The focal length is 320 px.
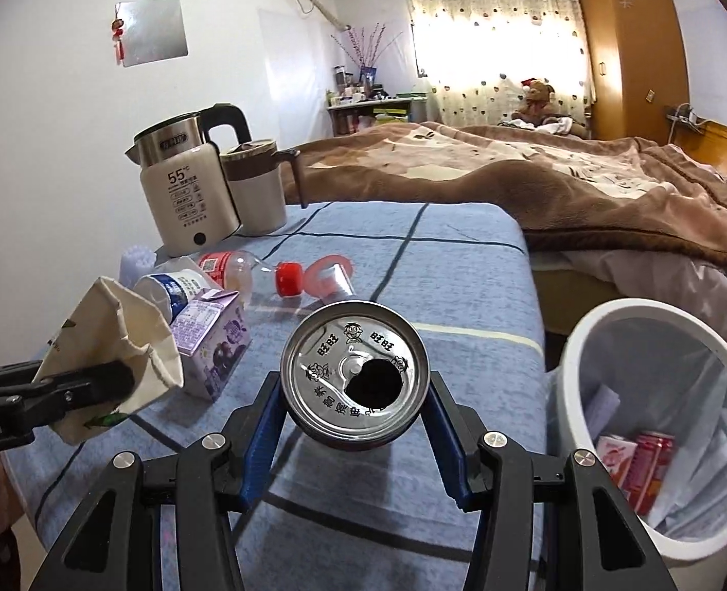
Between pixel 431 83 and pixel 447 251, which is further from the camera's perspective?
pixel 431 83

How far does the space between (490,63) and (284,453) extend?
2.851 m

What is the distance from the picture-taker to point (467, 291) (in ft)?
0.880

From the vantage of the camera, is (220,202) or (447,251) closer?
(447,251)

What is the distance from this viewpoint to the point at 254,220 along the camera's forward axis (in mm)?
446

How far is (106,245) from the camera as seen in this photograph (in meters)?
0.978

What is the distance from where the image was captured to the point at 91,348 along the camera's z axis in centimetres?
10.7

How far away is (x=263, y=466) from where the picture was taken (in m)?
0.077

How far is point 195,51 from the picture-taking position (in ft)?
3.579

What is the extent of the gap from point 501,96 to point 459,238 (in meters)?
2.499

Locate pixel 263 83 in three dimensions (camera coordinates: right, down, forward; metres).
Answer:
(-0.612, -1.333, 1.591)

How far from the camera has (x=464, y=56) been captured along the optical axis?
6.424 feet

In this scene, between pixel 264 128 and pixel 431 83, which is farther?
pixel 431 83

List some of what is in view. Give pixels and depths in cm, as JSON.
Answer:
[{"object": "can", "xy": [354, 375], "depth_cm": 9.6}, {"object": "bin", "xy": [580, 336], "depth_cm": 19.7}]

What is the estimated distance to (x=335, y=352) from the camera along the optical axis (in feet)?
0.328

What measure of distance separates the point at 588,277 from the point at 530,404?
45.4 cm

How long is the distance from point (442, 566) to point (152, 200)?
1.780 feet

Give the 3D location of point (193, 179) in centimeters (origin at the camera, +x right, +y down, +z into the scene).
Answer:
(-25.0, -17.4, 40.0)
